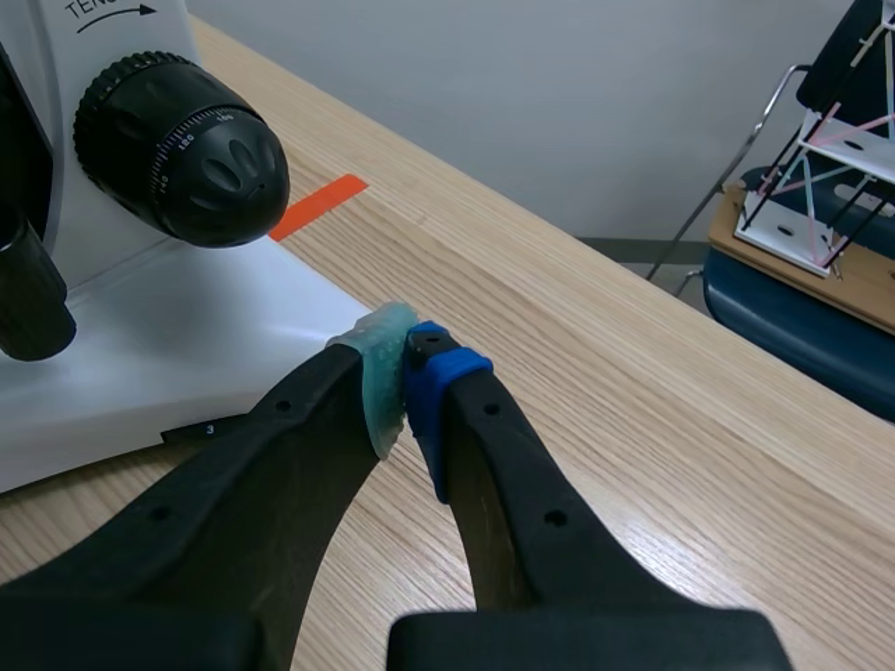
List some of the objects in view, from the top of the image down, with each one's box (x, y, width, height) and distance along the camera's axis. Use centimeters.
- white microscope: [0, 0, 366, 491]; 22.1 cm
- dark blue chair: [647, 0, 248, 422]; 76.5 cm
- orange tape strip: [268, 175, 100, 67]; 37.8 cm
- brown wooden board: [709, 186, 186, 148]; 82.1 cm

